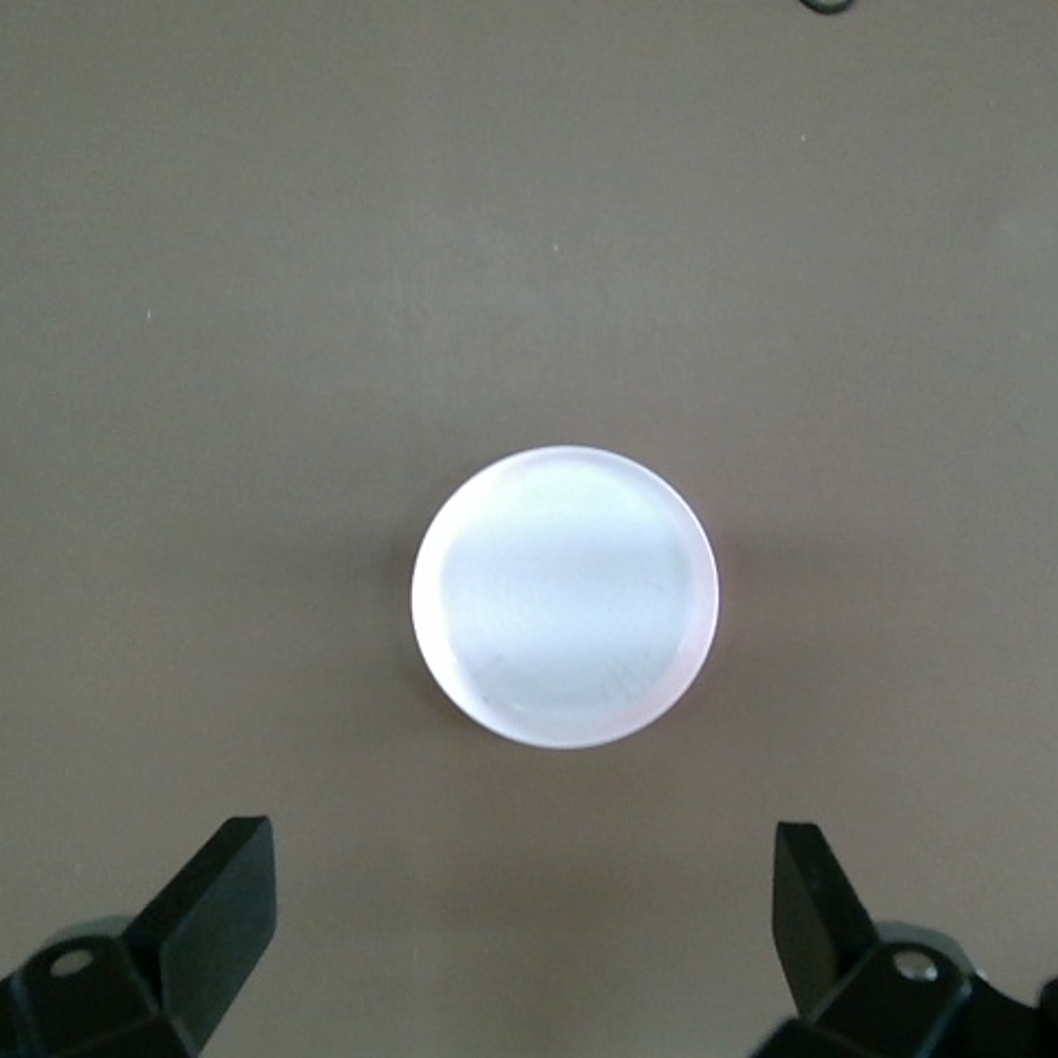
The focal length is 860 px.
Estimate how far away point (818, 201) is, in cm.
51.1
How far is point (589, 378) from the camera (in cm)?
51.7
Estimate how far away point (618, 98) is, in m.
0.497
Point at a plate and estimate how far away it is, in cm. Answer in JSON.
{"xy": [567, 594], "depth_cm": 53.1}
